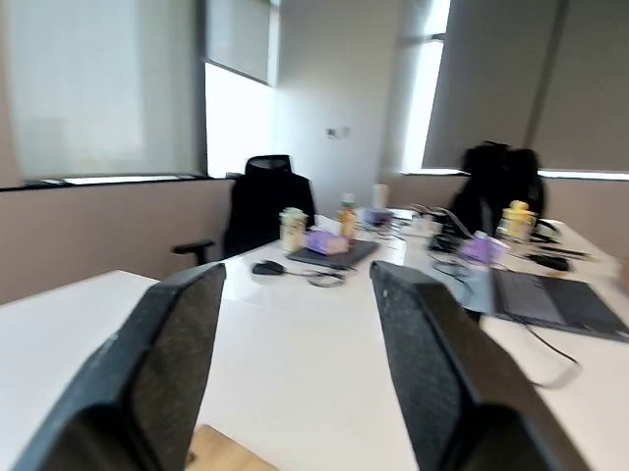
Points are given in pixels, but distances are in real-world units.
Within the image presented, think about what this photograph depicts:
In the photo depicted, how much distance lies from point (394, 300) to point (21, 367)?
62.9cm

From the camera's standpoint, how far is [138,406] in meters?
0.054

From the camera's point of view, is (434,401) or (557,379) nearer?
(434,401)

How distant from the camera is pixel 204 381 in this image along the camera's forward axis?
8.3 cm

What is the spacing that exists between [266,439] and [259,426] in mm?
21

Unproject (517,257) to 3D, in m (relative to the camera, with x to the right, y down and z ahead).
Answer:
(0.725, 0.017, 1.026)

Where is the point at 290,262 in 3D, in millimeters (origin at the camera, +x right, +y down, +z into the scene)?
(-51, 32, 964)

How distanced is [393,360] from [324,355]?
452 mm

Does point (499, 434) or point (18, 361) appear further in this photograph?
point (18, 361)

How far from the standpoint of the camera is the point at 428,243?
1.188m

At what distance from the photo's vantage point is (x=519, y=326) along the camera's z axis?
0.605m

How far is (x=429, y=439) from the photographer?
6.3 cm

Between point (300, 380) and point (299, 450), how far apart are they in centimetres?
11.7

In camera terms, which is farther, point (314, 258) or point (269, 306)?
point (314, 258)

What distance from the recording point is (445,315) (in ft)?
0.215

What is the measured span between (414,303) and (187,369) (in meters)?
0.057

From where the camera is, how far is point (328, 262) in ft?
3.039

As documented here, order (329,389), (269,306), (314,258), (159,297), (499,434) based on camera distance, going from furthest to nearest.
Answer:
1. (314,258)
2. (269,306)
3. (329,389)
4. (159,297)
5. (499,434)

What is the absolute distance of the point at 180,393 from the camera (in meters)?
0.070

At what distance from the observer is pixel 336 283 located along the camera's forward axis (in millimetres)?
812

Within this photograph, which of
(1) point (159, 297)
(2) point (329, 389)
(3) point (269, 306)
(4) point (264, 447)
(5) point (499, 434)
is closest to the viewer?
(5) point (499, 434)

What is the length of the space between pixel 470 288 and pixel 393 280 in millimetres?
811

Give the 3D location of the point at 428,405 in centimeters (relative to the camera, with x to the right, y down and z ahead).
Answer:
(2.6, 3.3, 6.4)
